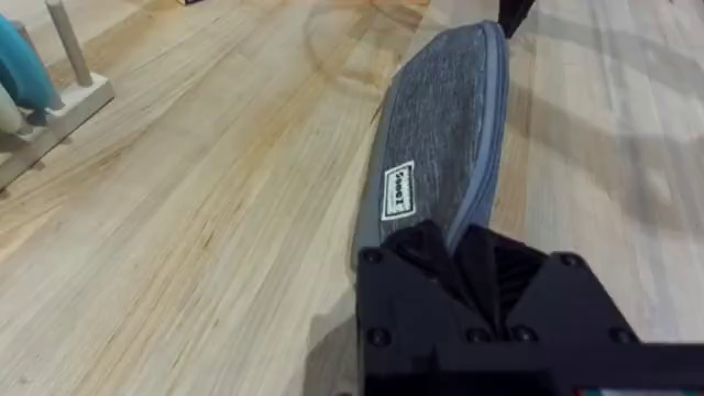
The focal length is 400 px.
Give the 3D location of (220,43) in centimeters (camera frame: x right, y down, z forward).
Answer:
(-11.1, -13.7, 34.8)

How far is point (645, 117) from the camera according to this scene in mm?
431

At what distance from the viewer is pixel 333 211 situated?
0.879 ft

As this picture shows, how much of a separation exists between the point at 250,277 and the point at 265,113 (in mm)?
138

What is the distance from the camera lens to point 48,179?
9.33 inches

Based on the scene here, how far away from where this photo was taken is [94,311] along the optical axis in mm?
200

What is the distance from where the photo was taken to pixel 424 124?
22.3 centimetres

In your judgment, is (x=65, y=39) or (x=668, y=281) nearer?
(x=65, y=39)

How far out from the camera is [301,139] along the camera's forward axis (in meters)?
0.301

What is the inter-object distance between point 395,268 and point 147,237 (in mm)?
154

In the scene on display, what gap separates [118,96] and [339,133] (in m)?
0.162

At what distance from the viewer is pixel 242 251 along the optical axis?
0.775ft

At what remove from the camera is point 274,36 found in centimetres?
37.2

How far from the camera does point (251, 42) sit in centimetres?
35.8

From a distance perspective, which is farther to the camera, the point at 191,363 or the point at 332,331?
the point at 332,331

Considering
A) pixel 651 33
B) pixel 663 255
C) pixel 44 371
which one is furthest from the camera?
pixel 651 33

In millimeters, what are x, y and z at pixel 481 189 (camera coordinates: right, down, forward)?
(62, -6, 187)

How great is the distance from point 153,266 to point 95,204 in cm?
5.6

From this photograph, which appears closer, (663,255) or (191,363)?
(191,363)

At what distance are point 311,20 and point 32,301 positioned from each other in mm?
331

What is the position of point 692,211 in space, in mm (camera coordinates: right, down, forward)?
(302, 9, 352)

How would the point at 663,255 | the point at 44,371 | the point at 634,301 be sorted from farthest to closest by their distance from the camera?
the point at 663,255 > the point at 634,301 > the point at 44,371

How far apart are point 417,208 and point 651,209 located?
263mm
